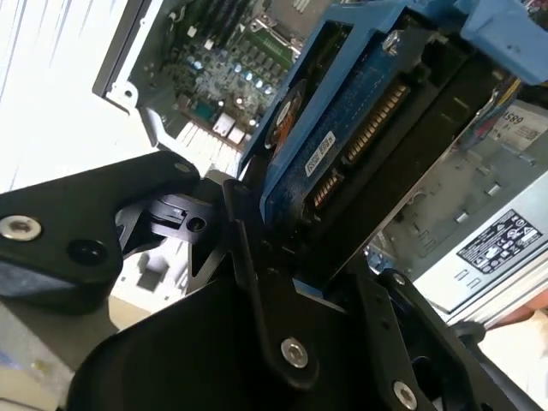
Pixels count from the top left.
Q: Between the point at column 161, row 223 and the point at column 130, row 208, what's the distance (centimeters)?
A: 1.5 centimeters.
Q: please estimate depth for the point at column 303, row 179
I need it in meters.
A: 0.110 meters.
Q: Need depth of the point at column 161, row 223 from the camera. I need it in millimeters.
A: 104 millimeters.
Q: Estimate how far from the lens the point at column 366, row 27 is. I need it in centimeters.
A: 10.6 centimeters.
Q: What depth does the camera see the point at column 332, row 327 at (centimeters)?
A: 8.9 centimeters.
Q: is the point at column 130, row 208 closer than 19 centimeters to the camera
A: Yes.
